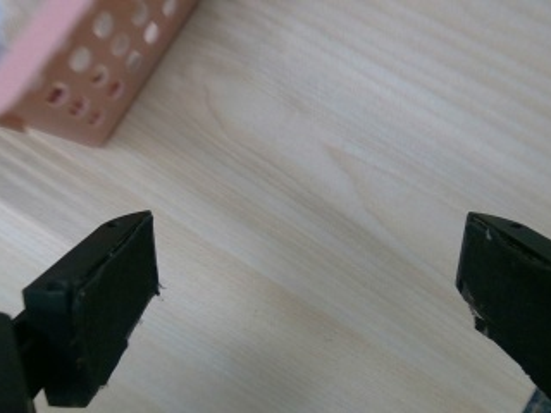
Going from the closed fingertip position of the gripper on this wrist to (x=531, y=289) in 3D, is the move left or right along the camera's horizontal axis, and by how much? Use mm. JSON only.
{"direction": "right", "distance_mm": 40}

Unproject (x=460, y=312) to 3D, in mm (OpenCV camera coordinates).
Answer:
(89, 51, 178)

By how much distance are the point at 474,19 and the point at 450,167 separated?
77 mm

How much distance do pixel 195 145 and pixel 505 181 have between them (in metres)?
0.153

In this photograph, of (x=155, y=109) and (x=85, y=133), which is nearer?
(x=85, y=133)

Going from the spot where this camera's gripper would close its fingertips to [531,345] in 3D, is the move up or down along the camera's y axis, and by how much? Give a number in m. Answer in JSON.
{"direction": "down", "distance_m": 0.020}

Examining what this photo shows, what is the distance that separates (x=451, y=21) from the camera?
187 millimetres

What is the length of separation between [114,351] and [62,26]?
8.9 cm

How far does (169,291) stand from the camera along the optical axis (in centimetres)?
18.1

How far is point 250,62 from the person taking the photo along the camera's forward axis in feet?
0.614

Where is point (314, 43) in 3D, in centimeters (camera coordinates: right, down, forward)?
(1.9, -8.2, 18.7)

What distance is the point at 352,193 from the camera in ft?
0.598

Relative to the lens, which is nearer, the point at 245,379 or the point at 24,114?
the point at 24,114

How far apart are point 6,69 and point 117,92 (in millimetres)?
64

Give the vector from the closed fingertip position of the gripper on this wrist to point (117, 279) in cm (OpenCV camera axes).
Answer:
(-4.0, 0.8, -3.8)

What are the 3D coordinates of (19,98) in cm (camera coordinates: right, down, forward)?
(-7.2, -3.0, 10.4)

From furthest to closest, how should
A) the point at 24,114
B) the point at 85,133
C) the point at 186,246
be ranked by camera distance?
the point at 186,246 → the point at 85,133 → the point at 24,114

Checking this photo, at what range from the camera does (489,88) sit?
0.185 m

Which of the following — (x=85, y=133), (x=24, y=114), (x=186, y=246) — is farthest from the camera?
(x=186, y=246)

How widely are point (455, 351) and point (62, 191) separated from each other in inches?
8.12

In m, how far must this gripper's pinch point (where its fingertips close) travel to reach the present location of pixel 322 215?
0.071

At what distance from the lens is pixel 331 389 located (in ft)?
0.582

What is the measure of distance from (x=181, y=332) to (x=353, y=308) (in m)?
0.084

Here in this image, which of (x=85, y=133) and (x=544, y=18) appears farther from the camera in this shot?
(x=544, y=18)

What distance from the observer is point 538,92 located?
18.4 cm

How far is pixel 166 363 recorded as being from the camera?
180mm

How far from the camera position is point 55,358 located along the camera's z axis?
0.208 ft
